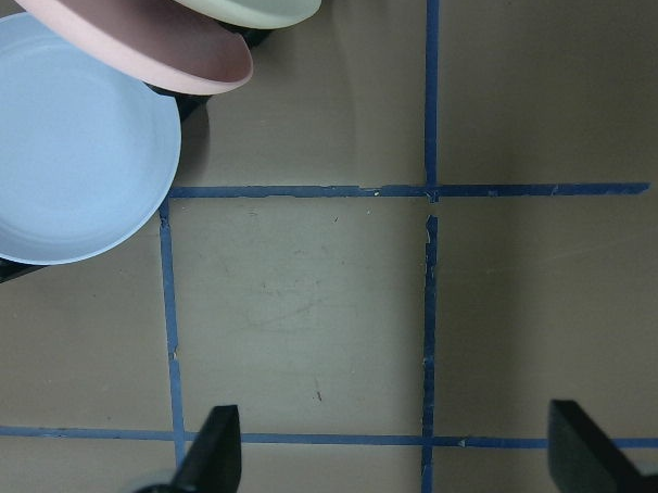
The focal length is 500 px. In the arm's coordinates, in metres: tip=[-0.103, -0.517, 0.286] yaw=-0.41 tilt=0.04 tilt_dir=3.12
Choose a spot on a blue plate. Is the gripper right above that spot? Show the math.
Blue plate: pixel (75, 156)
Going straight down, the gripper lands at: (378, 256)
Error right in the image ≈ -0.256 m
Error up in the image ≈ 0.092 m
Image right, in the arm's axes = (cos(yaw), sin(yaw)) = (cos(-0.41), sin(-0.41)) = (0.917, -0.399)
Image up, in the arm's axes = (-sin(yaw), cos(yaw)) = (0.399, 0.917)
Move = error right × image right + error up × image up = -0.256 × (0.917, -0.399) + 0.092 × (0.399, 0.917) = (-0.198, 0.187) m
Target = tip + move = (-0.103, -0.517) + (-0.198, 0.187) = (-0.301, -0.330) m
Distance to move = √((-0.198)² + 0.187²) = 0.272 m
Lined up (within 0.02 m)? 0.272 ≥ 0.02, so no
